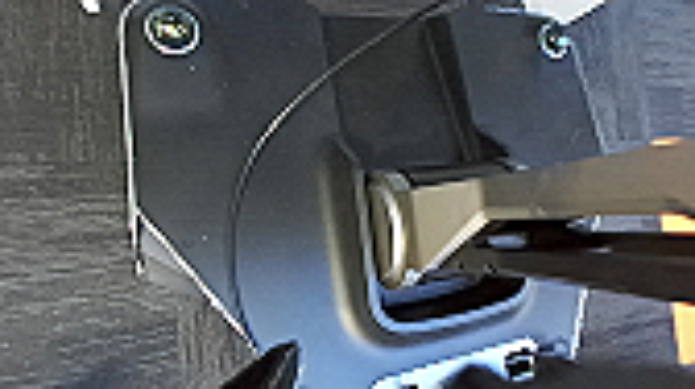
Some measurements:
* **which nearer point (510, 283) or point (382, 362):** Point (382, 362).
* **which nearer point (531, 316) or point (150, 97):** Point (150, 97).
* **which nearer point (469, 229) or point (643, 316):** Point (469, 229).
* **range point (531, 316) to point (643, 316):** 809 mm.
